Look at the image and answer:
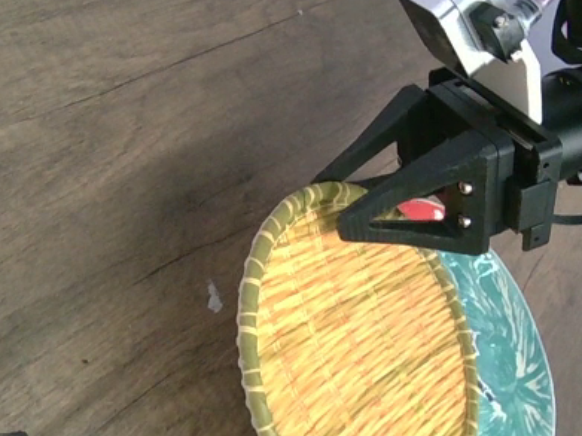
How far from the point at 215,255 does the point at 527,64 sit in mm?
177

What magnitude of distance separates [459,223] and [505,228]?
0.026m

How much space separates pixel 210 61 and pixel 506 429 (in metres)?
0.291

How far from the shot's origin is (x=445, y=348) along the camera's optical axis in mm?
332

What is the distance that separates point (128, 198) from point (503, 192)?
18.1cm

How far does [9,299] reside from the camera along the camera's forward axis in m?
0.237

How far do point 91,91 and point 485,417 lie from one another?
296 mm

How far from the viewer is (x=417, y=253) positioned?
33.8 centimetres

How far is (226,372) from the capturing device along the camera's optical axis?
288 mm

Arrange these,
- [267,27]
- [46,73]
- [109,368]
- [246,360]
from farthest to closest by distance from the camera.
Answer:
[267,27]
[46,73]
[109,368]
[246,360]

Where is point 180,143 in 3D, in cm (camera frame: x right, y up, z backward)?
(-5.9, 4.0, -31.7)

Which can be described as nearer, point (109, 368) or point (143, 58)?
point (109, 368)

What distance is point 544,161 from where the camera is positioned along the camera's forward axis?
10.31 inches

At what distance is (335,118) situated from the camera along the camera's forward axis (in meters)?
0.407

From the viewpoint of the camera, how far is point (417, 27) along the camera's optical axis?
283mm

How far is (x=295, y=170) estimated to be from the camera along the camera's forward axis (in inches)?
14.40

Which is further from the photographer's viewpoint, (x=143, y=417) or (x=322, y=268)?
(x=322, y=268)

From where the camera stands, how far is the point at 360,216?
281 mm

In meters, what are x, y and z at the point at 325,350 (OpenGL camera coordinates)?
(0.017, -0.064, -0.280)

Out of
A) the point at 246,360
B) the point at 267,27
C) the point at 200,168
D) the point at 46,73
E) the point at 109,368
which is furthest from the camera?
the point at 267,27

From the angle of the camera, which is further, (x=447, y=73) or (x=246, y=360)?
(x=447, y=73)

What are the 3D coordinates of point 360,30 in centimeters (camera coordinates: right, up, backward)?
(5.4, 14.5, -46.0)

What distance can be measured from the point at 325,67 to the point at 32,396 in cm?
28.8
